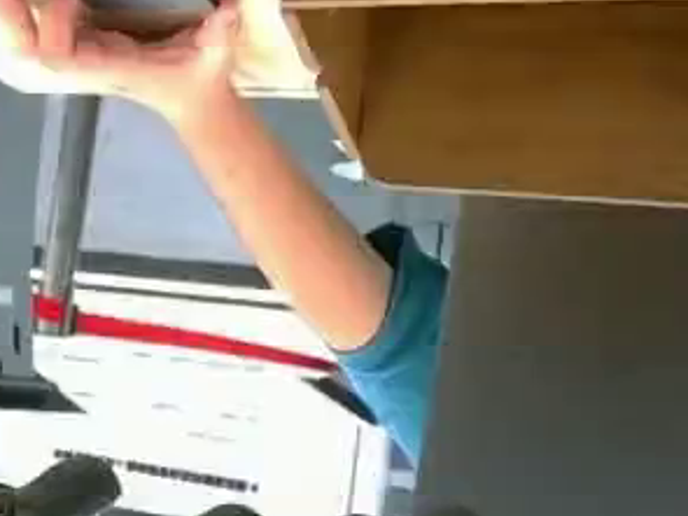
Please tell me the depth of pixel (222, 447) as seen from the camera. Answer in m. It's 6.919 m away.
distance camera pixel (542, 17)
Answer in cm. Roughly 27.0 cm.
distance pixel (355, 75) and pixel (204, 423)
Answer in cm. 687.0 cm
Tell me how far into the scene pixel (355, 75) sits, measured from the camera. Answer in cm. I'd estimate 26.9 cm.
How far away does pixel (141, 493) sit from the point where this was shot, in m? I'd say 6.897 m.
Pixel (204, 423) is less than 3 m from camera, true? No.
